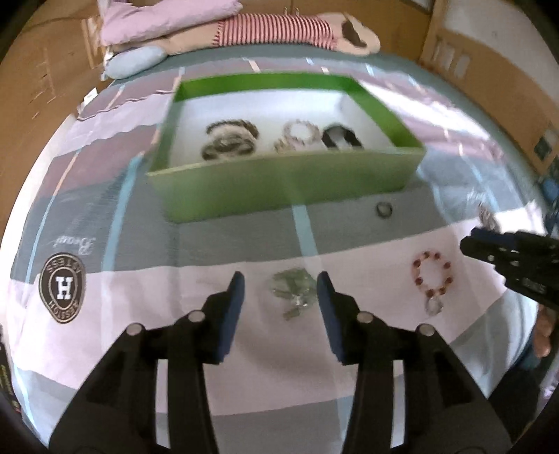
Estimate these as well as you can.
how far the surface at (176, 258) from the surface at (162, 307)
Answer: Roughly 1.9 inches.
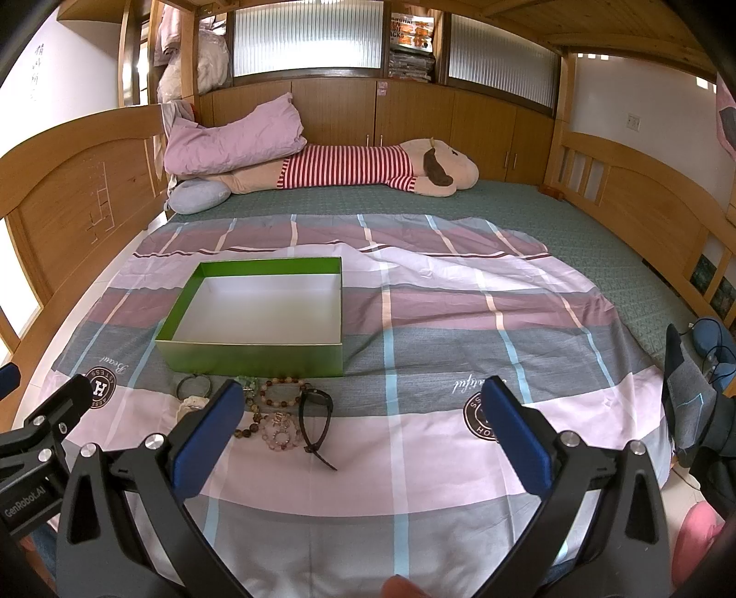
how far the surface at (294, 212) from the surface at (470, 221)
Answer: Roughly 21.5 inches.
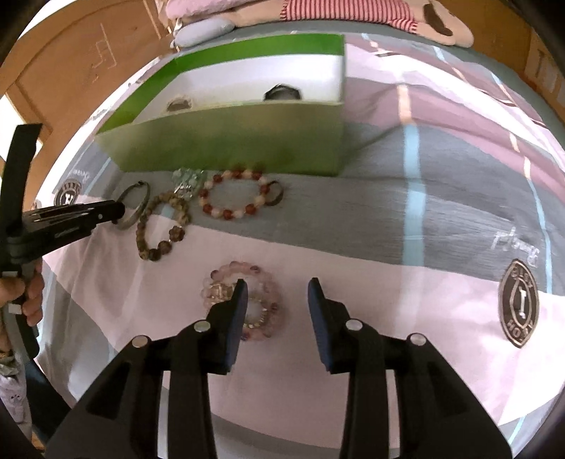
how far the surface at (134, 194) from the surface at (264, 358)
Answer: Roughly 8.5 inches.
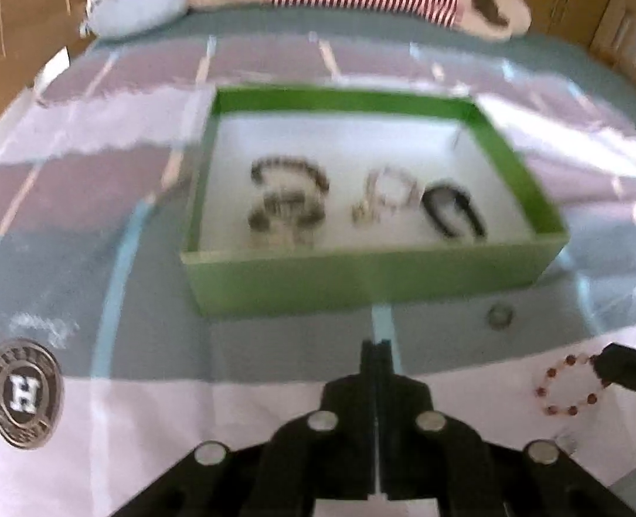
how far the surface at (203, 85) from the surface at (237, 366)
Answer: Roughly 15.9 inches.
